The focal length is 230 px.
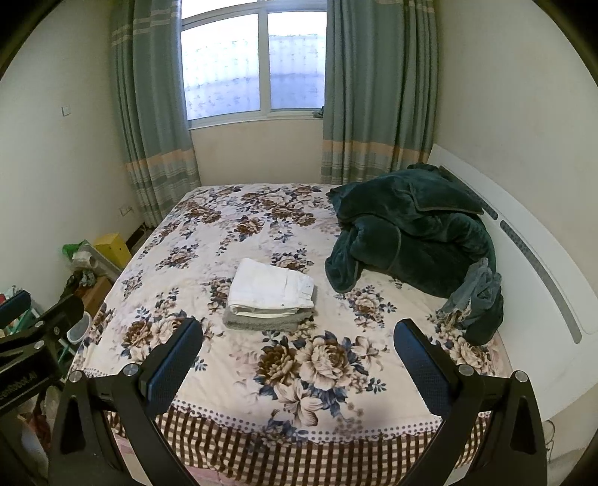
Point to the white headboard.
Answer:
[524,239]

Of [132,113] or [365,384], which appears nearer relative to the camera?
[365,384]

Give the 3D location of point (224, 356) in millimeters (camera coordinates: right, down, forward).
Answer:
(-251, 347, 673)

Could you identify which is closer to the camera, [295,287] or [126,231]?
[295,287]

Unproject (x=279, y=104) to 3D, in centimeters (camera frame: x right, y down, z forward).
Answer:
(-17.1, -126.7, 162.9)

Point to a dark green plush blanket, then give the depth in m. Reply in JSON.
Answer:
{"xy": [410, 231], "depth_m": 0.888}

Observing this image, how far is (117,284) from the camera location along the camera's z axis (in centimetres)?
91.3

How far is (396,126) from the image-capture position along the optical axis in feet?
4.726

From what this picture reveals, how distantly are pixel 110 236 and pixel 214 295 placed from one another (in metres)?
1.426

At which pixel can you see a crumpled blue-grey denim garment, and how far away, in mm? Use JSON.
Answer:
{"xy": [475, 288], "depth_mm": 677}

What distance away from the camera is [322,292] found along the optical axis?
2.993ft

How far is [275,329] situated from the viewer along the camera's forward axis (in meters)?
0.763

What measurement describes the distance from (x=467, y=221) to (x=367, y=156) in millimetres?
1074

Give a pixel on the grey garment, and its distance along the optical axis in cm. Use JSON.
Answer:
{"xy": [261, 320], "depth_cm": 74.3}

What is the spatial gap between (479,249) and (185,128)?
2.233 meters

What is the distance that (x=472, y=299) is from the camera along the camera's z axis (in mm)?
657

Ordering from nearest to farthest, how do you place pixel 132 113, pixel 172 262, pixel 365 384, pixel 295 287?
pixel 365 384
pixel 295 287
pixel 172 262
pixel 132 113

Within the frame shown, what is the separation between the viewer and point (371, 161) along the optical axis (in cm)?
169.3

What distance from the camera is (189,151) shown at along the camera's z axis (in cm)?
170.1

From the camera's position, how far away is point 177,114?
1.453 meters

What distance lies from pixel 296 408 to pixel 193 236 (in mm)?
1041
